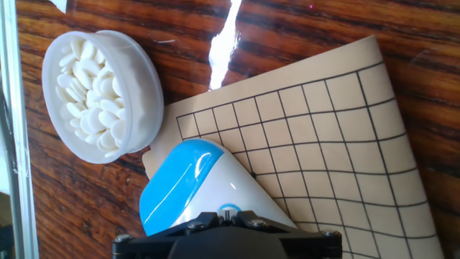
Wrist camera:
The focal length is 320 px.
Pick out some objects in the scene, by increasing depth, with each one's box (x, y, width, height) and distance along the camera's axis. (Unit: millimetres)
1. paper grid game board: [144, 37, 299, 222]; 228 mm
2. white game piece: [112, 77, 11, 20]; 290 mm
3. white plastic container: [42, 31, 122, 133]; 291 mm
4. white game piece: [116, 108, 10, 13]; 296 mm
5. white game piece: [80, 40, 16, 20]; 298 mm
6. white game piece: [100, 99, 20, 15]; 300 mm
7. white game piece: [110, 120, 16, 22]; 303 mm
8. white game piece: [70, 37, 13, 23]; 303 mm
9. white game piece: [79, 59, 22, 17]; 303 mm
10. white game piece: [98, 111, 21, 17]; 308 mm
11. white game piece: [75, 68, 17, 22]; 312 mm
12. white game piece: [59, 53, 16, 14]; 316 mm
13. white game piece: [100, 130, 17, 20]; 316 mm
14. white game piece: [85, 132, 17, 13]; 327 mm
15. white game piece: [57, 74, 17, 14]; 328 mm
16. white game piece: [66, 102, 17, 17]; 334 mm
17. white game piece: [55, 86, 20, 17]; 335 mm
18. white game piece: [75, 129, 13, 11]; 336 mm
19. white game piece: [70, 118, 10, 10]; 337 mm

